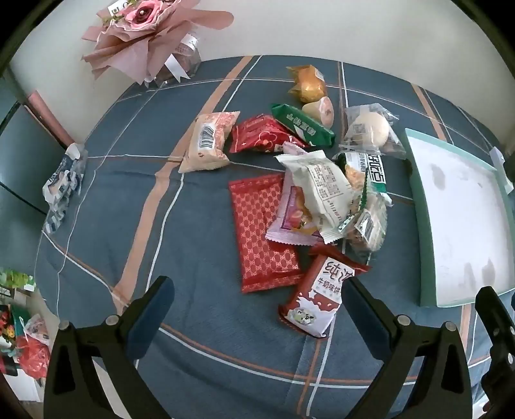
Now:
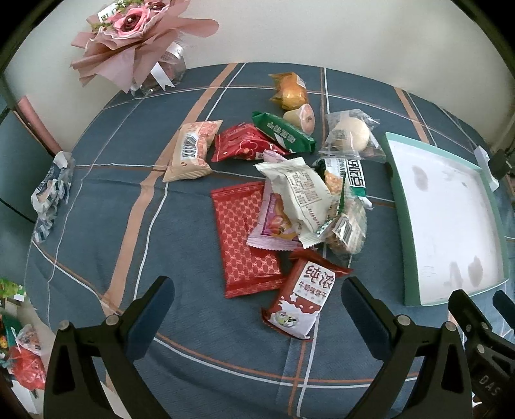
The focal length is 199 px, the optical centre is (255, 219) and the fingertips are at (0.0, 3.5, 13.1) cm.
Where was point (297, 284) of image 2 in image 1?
[316, 280]
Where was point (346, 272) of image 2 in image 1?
[365, 269]
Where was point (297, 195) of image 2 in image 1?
[319, 188]
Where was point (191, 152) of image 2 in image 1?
[208, 143]
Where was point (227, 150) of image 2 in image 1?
[245, 141]
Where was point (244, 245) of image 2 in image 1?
[262, 239]
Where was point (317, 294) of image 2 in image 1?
[335, 291]
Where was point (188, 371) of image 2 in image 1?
[198, 367]
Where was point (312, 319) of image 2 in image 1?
[330, 317]
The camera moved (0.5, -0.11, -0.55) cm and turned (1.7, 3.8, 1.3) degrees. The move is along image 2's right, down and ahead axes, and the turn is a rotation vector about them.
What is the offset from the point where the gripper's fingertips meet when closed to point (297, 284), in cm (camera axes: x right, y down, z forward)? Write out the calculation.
In image 1: (316, 280)
Lens distortion: small
Without the rotation = (316, 280) rotated by (-1.7, -3.8, -1.3) degrees = (304, 284)
Parallax in x = 304 - 297 = 7 px, too small to triangulate
Depth by eye ≈ 15.8 cm
Right of the camera ≈ 3.5 cm
Down from the camera ≈ 5.4 cm
From the fingertips = (right, down, depth) - fingertips = (3.5, 5.4, 15.8) - (0.0, 3.5, 13.1) = (3.5, 1.9, 2.7) cm
Would closing now pinch that exact spot? no
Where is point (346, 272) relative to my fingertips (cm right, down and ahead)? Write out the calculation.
In image 1: (365, 269)
Lens distortion: too large to triangulate
Depth by eye ≈ 16.7 cm
Right of the camera ≈ 8.5 cm
Down from the camera ≈ 4.9 cm
From the fingertips = (right, down, depth) - fingertips = (8.5, 4.9, 16.7) - (0.0, 3.5, 13.1) = (8.5, 1.4, 3.6) cm
Would closing now pinch that exact spot? no
